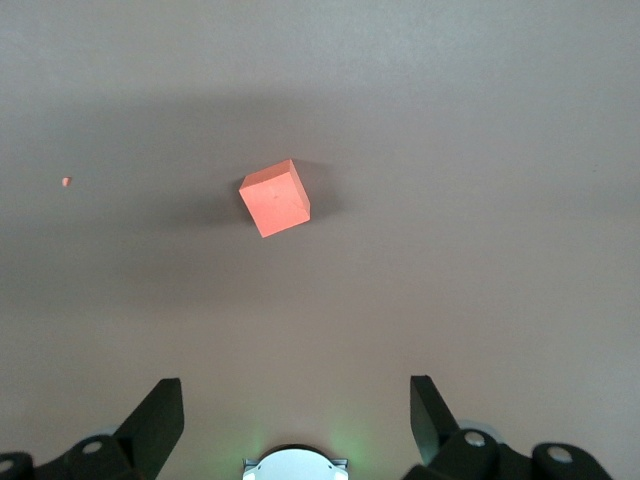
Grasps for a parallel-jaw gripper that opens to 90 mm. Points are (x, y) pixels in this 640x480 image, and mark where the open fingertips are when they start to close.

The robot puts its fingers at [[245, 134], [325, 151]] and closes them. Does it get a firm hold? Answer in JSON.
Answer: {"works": false, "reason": "misses"}

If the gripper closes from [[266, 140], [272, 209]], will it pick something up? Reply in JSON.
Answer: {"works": false, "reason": "finger_hits_object"}

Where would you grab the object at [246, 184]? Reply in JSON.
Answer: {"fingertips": [[239, 202], [311, 179]]}

